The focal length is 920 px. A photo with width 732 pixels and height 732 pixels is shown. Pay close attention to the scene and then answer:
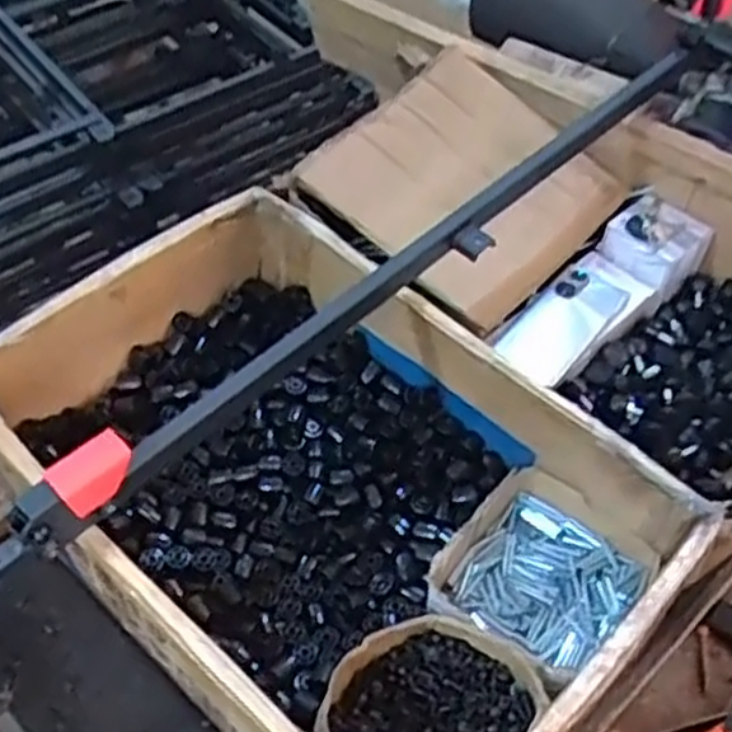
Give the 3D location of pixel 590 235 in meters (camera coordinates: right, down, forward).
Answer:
(0.239, -0.139, 0.983)

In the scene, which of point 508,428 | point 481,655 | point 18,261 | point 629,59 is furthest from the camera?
point 18,261

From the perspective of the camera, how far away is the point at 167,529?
795 mm

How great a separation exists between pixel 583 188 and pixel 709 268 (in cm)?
16.0

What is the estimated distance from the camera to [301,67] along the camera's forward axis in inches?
71.35

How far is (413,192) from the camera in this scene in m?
1.019

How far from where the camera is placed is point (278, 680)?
2.408 feet

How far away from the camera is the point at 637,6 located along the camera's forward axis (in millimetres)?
1094

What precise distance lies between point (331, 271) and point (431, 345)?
0.126 meters

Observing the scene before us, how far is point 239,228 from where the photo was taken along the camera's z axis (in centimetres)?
91.2

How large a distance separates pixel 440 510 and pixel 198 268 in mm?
332

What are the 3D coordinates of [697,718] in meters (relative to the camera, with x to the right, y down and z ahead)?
(0.286, 0.305, 0.785)

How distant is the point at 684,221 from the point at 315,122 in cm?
113.9

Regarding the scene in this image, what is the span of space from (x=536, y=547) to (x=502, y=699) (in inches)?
6.27

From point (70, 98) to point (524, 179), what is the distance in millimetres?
989

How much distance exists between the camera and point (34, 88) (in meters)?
1.624

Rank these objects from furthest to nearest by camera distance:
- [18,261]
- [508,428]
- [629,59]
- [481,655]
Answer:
[18,261]
[629,59]
[508,428]
[481,655]

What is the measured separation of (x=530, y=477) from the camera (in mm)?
810

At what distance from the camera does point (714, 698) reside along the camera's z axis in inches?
31.52

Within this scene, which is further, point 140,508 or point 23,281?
point 23,281

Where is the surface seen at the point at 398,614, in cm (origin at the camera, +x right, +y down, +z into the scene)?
(2.7, 21.0, 76.9)

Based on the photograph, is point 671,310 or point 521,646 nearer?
point 521,646
